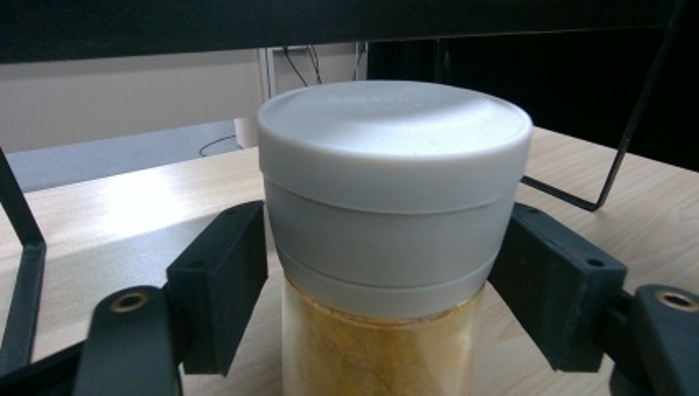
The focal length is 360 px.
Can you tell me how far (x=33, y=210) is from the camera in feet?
1.017

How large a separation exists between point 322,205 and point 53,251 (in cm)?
29.5

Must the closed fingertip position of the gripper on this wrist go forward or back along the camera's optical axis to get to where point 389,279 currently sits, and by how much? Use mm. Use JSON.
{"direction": "back", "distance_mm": 46}

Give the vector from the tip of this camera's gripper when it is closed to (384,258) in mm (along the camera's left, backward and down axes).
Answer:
(3, 48, 3)

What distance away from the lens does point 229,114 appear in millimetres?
1337

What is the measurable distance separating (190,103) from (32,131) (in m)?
0.456

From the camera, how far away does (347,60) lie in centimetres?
149.9

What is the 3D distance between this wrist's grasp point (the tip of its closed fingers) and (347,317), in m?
0.045

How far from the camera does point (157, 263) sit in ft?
0.831

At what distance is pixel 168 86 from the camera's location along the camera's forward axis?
1188 mm

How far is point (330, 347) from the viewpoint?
78 mm

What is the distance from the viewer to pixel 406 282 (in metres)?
0.068

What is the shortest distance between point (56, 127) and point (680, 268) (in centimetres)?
143.7

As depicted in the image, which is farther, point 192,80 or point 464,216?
point 192,80

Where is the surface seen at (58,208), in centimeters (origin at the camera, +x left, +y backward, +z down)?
(25.6, -31.3, 0.8)

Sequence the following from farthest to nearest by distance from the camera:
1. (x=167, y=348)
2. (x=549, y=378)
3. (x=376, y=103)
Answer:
(x=549, y=378) > (x=376, y=103) > (x=167, y=348)

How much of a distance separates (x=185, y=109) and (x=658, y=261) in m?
1.323

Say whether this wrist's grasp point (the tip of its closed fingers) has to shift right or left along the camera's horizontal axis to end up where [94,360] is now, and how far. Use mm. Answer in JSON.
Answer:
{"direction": "left", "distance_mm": 45}

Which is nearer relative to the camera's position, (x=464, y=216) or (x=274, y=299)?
(x=464, y=216)

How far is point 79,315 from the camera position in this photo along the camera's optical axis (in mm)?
214

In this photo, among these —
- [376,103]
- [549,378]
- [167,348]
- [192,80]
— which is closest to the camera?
[167,348]

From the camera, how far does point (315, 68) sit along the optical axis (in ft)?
4.708

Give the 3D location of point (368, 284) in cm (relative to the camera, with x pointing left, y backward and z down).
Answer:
(-0.4, -6.9, 1.6)

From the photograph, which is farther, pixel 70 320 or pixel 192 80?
pixel 192 80

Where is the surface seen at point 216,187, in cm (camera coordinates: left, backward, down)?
(13.2, -35.5, -1.2)

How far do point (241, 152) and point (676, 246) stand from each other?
1.390 feet

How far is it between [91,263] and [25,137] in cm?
115.8
